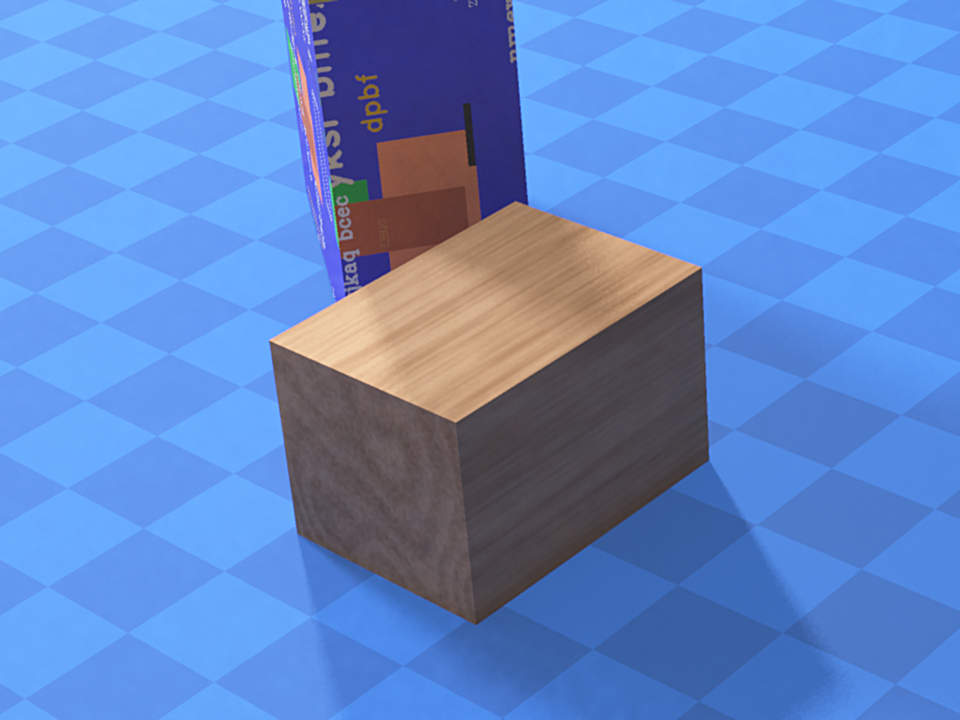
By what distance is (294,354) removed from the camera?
40.8cm

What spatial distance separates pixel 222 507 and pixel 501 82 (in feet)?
0.311

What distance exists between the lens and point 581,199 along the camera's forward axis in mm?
537

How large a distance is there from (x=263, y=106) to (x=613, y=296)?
0.202 m

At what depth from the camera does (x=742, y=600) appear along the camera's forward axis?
405mm

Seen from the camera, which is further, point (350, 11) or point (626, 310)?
point (350, 11)

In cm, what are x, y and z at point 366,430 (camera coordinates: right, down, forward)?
(-1.9, 1.2, 40.3)

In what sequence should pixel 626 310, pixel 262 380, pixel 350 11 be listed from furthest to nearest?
pixel 262 380, pixel 350 11, pixel 626 310

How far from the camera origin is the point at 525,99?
58.5 centimetres

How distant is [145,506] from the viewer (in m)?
0.444

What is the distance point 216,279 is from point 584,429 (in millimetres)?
135

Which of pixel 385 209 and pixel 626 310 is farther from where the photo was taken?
pixel 385 209

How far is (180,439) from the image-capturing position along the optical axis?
1.520 feet

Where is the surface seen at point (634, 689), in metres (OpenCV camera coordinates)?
(0.025, 0.053, 0.387)

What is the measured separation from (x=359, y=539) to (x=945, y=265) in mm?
151

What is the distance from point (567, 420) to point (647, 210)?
133 mm

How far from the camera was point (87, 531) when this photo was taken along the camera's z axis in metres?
0.439

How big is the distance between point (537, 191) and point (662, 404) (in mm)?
127

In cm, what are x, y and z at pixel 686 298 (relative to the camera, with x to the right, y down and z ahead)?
(3.6, -1.1, 42.1)

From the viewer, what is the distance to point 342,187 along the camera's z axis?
1.494 feet

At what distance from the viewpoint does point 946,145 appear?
0.545 metres

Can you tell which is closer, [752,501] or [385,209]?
[752,501]

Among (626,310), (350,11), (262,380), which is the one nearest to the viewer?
(626,310)
